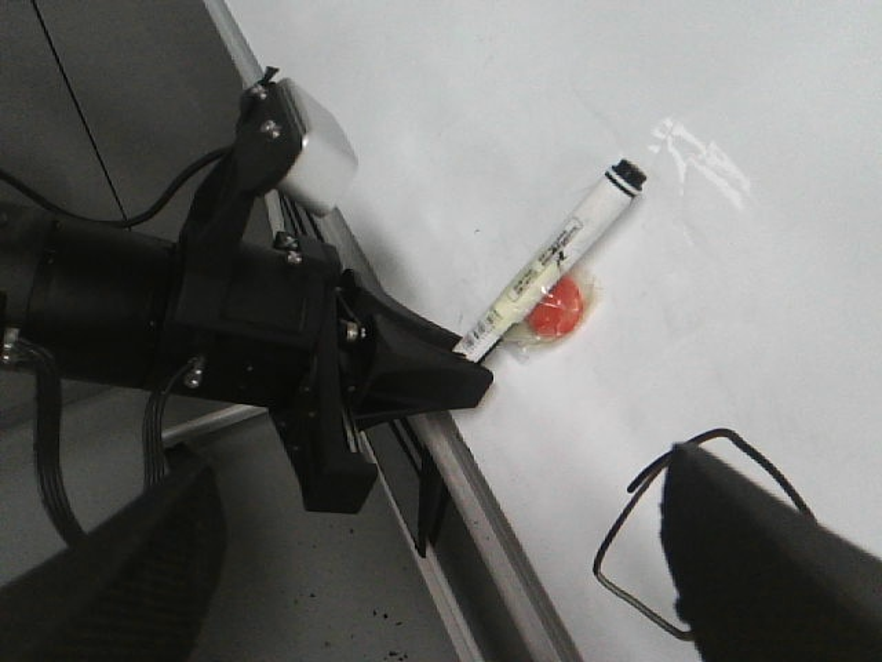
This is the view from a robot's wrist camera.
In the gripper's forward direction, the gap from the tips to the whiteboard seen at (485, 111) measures 25.4 centimetres.
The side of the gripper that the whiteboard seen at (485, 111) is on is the right.
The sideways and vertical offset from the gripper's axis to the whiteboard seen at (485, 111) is 2.3 centimetres to the right and 4.8 centimetres up.
